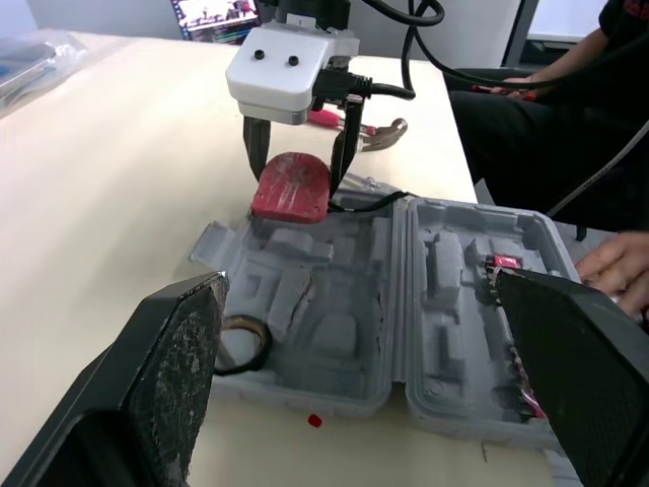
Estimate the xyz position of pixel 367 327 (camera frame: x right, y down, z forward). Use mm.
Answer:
(23, 52, 242)

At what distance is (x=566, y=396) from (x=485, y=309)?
196 millimetres

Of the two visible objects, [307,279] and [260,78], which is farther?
[307,279]

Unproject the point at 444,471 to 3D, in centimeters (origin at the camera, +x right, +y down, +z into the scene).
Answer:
(5.4, 10.8, 18.6)

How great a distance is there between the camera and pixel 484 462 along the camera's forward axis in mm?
191

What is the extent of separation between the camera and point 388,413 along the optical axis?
0.672ft

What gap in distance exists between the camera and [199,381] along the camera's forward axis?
80 mm

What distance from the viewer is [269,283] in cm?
26.3

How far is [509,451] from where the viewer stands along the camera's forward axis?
0.20 meters

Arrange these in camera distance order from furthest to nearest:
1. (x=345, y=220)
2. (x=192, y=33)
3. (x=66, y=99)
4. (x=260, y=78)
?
1. (x=192, y=33)
2. (x=66, y=99)
3. (x=345, y=220)
4. (x=260, y=78)

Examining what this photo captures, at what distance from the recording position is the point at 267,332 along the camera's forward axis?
0.756ft

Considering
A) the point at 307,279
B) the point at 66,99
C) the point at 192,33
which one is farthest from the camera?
the point at 192,33

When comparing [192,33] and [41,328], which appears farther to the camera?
[192,33]

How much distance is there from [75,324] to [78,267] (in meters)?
0.05

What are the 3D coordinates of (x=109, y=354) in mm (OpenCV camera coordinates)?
(-34, 18, 62)

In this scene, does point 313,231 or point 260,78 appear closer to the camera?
point 260,78

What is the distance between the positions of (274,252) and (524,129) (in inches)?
27.95

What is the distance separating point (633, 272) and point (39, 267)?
1.470 feet

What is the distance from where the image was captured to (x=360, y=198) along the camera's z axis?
1.102 feet

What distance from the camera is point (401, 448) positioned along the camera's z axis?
192 millimetres

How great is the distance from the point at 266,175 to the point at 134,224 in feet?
0.37

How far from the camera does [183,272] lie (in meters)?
0.27

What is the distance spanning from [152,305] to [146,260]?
0.23 metres
